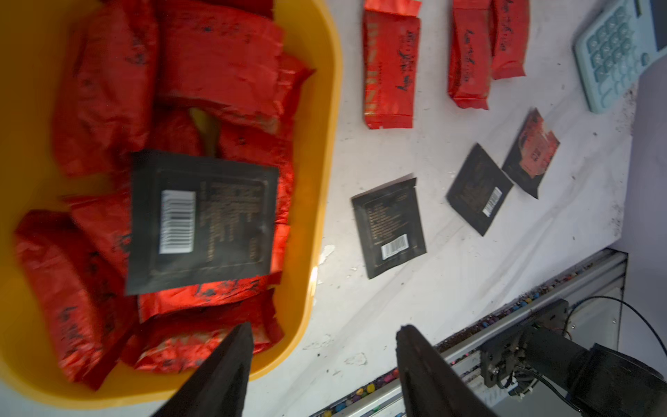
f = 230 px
Operator: If the gripper must move away from the barcode at (177,216), should it shift left or right in this view?
Robot: right
Operator: If this photo were printed mirror-reversed across a two-page spread, which page would the barcode at (177,216) be on, right or left?
Robot: right
